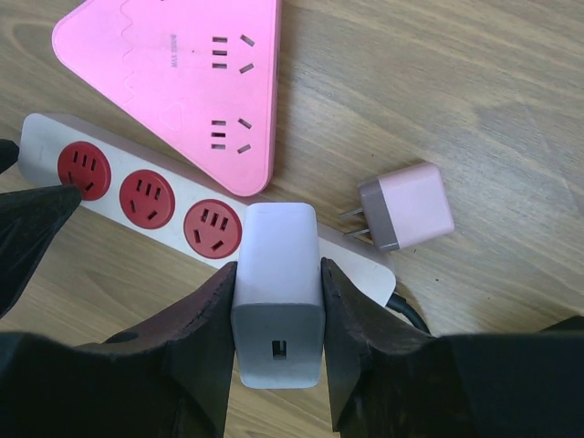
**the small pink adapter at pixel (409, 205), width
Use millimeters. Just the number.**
43

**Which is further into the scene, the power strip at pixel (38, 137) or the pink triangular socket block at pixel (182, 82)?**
power strip

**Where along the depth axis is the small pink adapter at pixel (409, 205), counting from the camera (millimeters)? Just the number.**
193

